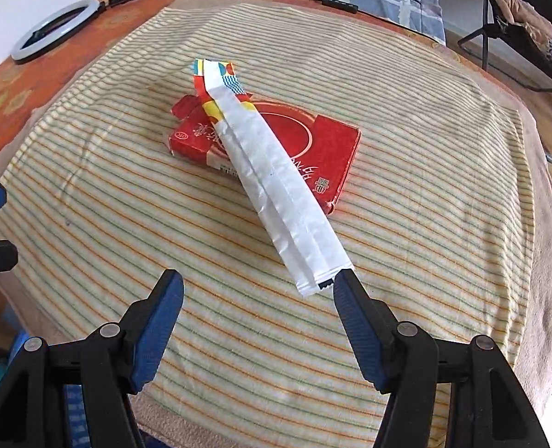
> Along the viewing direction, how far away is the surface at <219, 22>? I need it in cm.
The depth is 31.1cm.
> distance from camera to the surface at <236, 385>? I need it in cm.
Looks like 15.1cm.
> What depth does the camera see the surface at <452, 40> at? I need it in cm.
Depth: 107.5cm.
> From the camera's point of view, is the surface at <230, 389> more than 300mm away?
no
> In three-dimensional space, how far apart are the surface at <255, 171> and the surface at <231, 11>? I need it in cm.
Best guess: 31.9cm.
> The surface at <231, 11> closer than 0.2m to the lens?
no
